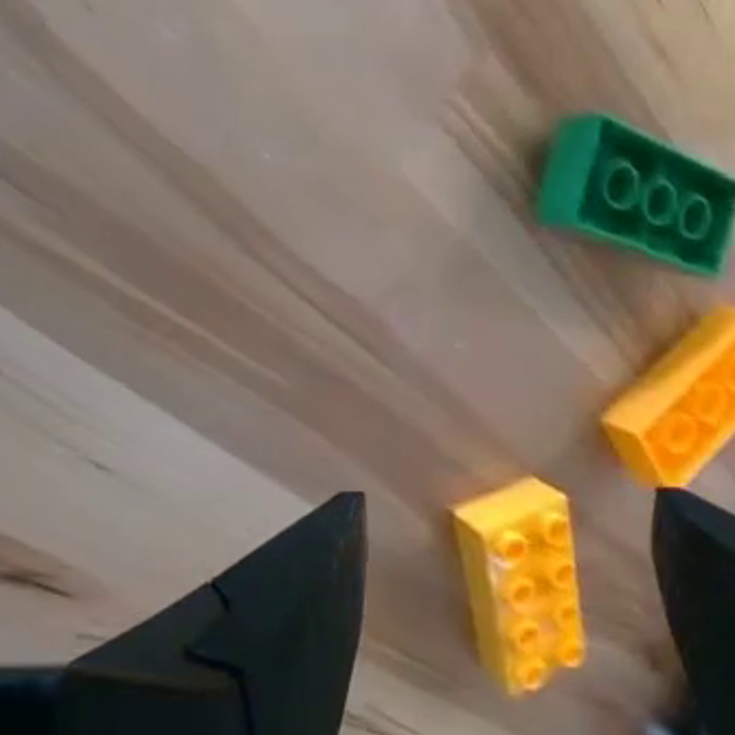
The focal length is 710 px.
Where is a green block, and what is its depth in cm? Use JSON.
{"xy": [628, 194], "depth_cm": 20.8}
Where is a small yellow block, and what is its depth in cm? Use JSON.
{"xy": [512, 523], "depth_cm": 21.8}
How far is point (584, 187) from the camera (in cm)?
20.3
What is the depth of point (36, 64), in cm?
15.1
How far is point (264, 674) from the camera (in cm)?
6.3
